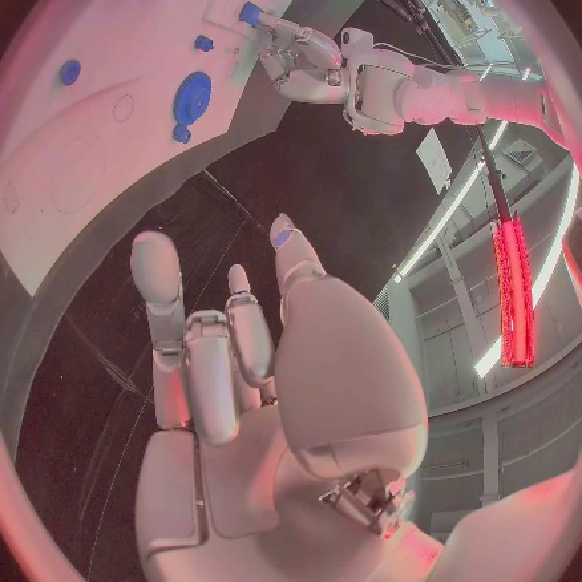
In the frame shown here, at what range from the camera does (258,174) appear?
90.9 cm

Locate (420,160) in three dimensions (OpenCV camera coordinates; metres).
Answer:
(0.814, -0.668, 0.841)

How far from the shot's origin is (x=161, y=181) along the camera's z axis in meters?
0.223

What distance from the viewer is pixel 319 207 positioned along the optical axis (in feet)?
3.229

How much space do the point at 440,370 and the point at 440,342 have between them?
15.22 inches

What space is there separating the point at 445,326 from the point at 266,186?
3.026m

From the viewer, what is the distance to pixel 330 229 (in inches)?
40.65

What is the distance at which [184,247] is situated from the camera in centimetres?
70.6

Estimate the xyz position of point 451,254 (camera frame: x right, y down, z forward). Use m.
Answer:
(2.268, -0.432, 1.917)

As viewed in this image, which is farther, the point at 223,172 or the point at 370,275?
the point at 370,275

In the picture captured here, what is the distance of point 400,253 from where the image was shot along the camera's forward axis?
1.086 meters

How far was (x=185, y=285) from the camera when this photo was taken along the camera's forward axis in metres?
0.672

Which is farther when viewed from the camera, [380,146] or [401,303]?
[401,303]

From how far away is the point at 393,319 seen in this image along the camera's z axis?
191.1 cm

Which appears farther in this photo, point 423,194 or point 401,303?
point 401,303

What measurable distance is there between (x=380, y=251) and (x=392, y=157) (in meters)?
0.488

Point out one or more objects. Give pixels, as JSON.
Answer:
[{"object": "board", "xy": [73, 193]}]

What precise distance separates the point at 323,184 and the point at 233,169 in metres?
0.511
